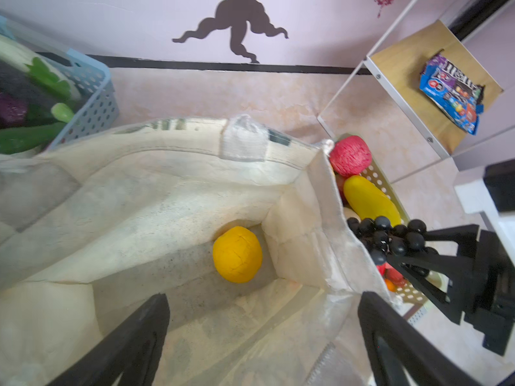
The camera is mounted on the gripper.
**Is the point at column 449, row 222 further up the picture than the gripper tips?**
yes

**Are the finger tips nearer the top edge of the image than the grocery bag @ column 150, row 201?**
no

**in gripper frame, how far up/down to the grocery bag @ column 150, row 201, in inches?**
down: 1.0 in

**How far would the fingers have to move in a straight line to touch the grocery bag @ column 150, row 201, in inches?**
6.8 in

